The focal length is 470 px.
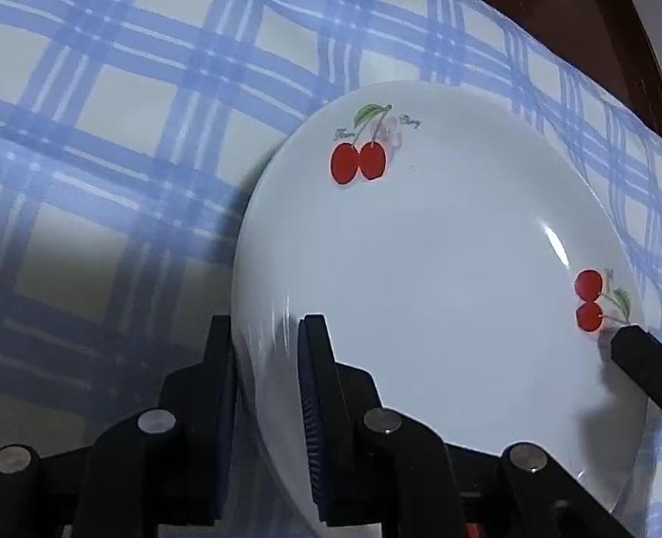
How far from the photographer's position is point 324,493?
2.90 inches

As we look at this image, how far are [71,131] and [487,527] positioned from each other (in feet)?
0.502

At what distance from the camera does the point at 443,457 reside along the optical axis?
7.3 centimetres

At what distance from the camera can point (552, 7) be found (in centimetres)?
123.7

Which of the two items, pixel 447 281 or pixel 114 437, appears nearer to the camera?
pixel 114 437

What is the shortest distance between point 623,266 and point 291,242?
15.6 centimetres

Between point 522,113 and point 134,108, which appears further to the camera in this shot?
point 522,113

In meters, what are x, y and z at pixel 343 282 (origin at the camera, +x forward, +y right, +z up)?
(0.156, 0.004, -0.005)

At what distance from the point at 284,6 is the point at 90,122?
0.103 meters

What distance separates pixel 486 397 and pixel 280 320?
90 millimetres

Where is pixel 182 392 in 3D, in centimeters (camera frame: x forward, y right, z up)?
(8.9, -2.9, -2.5)

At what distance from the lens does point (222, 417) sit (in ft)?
0.275

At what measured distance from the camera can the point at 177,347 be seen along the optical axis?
138 millimetres

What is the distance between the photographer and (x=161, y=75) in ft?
0.490

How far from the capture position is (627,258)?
19.0cm

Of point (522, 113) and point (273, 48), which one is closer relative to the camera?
point (273, 48)

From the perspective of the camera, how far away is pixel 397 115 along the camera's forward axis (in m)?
0.169

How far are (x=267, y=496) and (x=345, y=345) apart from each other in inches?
2.19

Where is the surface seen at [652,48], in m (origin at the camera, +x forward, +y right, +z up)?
(1.341, 1.251, 0.759)

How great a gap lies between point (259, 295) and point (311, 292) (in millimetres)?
25

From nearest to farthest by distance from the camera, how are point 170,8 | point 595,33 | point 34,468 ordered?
1. point 34,468
2. point 170,8
3. point 595,33

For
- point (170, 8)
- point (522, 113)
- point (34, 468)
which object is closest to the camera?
point (34, 468)

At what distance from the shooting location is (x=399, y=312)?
0.164 metres
